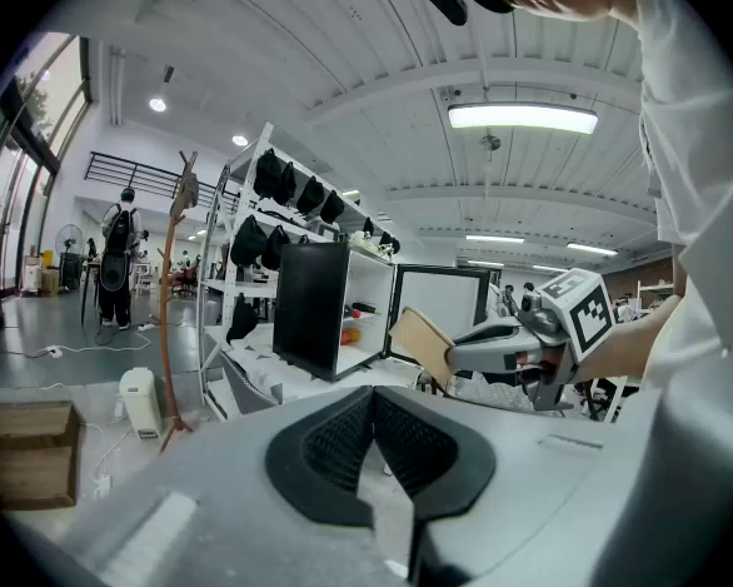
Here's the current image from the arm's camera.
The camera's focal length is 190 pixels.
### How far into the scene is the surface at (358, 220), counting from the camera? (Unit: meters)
1.912 meters

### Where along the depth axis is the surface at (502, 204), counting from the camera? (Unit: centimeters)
277.6 centimeters

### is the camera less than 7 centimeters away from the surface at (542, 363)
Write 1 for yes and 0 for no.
0

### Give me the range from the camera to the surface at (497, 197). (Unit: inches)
93.7 inches

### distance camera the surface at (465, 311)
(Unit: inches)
29.1 inches

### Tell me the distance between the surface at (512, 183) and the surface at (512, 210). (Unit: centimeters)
87.2 centimeters

